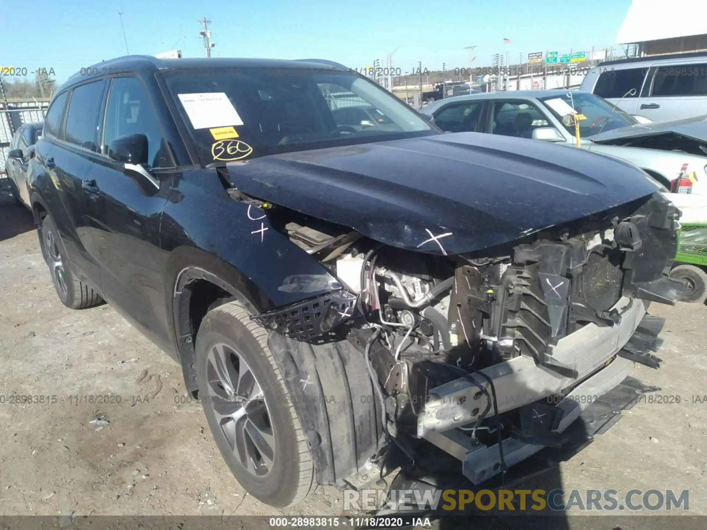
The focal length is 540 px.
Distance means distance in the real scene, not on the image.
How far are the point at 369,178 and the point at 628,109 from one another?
8.52 metres

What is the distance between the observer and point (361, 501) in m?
2.51

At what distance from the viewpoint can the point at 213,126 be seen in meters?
2.82

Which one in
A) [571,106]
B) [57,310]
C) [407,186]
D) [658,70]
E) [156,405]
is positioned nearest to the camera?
[407,186]

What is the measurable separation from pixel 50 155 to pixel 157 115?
1.95m

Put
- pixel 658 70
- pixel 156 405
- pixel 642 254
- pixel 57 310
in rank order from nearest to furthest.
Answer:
pixel 642 254
pixel 156 405
pixel 57 310
pixel 658 70

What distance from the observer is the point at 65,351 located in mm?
4270

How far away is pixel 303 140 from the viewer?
3.09m

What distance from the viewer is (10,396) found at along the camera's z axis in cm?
366

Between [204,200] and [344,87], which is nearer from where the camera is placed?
[204,200]

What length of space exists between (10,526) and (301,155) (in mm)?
2239

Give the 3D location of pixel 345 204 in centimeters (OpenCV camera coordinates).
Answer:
(-3, -23, 205)

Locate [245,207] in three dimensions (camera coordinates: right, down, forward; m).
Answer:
(-0.46, -0.24, 2.30)

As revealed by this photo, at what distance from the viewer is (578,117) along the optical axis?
4.87 m

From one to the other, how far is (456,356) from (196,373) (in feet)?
4.54

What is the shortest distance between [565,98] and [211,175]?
5633mm

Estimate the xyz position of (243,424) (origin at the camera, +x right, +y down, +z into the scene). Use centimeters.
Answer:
(-51, 74, 253)

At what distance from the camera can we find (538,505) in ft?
8.30

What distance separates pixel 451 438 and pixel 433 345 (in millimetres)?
379

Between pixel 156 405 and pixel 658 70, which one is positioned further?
pixel 658 70

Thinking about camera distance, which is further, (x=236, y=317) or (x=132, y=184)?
(x=132, y=184)

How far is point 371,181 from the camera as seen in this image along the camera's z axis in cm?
225

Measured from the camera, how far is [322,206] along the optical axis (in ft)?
6.75
